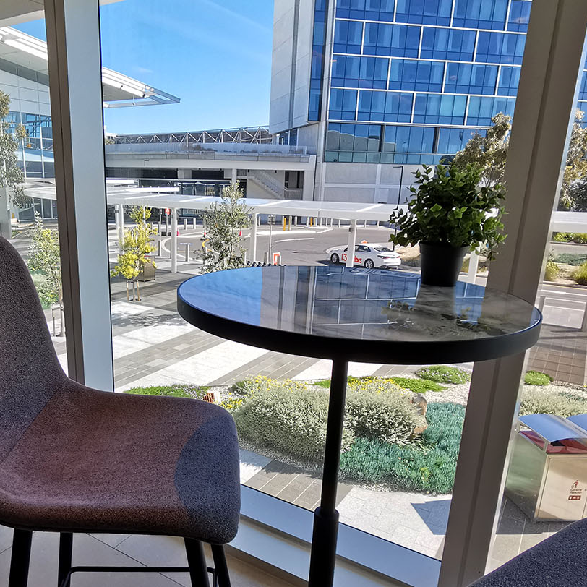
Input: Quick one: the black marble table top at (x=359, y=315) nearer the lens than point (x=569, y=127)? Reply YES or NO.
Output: YES
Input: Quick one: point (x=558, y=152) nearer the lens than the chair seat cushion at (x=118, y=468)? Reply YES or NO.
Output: NO
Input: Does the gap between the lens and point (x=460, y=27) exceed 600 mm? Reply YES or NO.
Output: YES
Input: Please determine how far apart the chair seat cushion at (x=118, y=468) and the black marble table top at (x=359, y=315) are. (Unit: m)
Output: 0.444 m
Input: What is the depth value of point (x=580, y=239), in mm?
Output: 1023 mm
